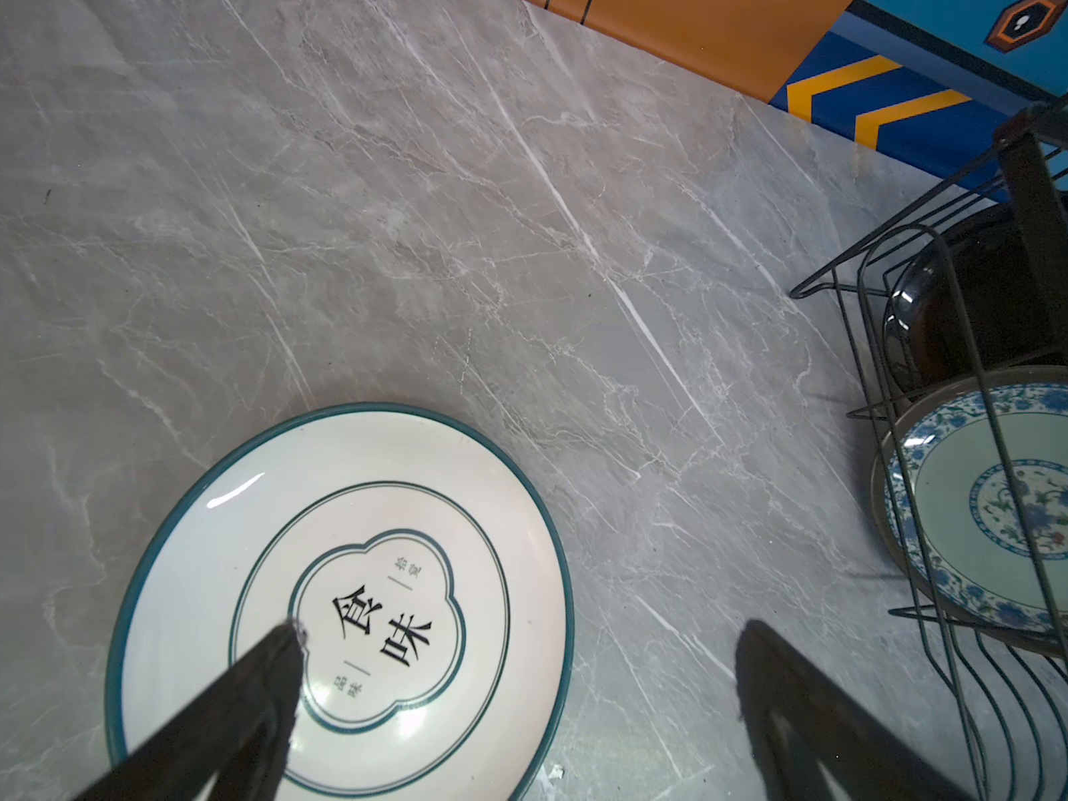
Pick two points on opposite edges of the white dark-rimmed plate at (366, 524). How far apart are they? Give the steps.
True size ≈ 17.9 cm
Edge pixels: (124, 600), (571, 602)
Apparent size = √((571 − 124)² + (602 − 600)²) = 447 px
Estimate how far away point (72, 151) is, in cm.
25.2
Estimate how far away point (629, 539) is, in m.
0.27
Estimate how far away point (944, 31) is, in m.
0.38
